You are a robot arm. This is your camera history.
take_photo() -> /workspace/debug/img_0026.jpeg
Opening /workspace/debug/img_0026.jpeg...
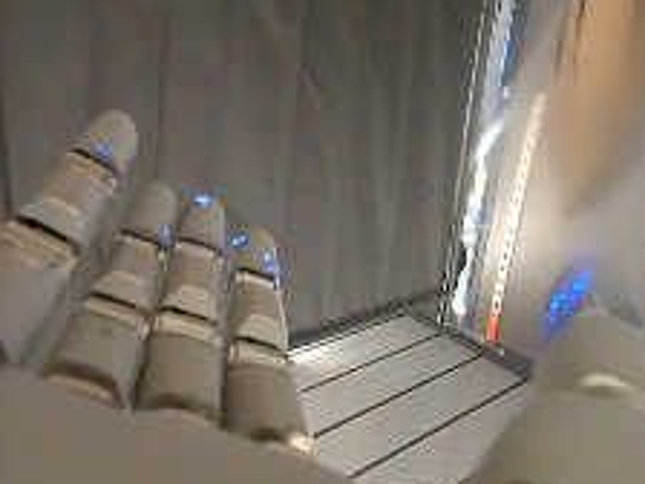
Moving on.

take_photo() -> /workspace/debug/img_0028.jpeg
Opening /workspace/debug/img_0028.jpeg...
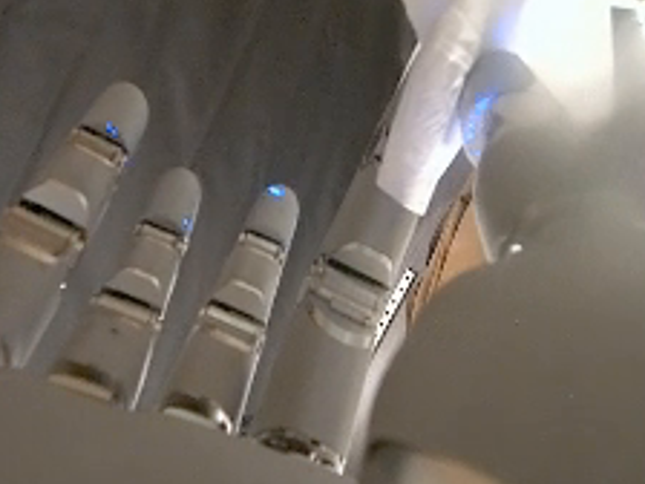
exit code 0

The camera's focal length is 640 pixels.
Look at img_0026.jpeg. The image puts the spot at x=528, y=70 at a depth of 212cm.
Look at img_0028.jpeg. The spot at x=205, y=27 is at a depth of 79cm.
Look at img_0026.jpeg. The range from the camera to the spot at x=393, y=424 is 202cm.
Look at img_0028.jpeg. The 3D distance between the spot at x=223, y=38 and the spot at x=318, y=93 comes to 19cm.
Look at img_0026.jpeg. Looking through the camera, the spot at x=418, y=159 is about 107cm away.
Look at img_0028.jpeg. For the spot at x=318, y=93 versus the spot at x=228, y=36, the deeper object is the spot at x=318, y=93.
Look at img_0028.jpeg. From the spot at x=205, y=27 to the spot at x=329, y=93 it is 25cm.
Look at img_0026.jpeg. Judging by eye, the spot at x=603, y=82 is 194cm from the camera.
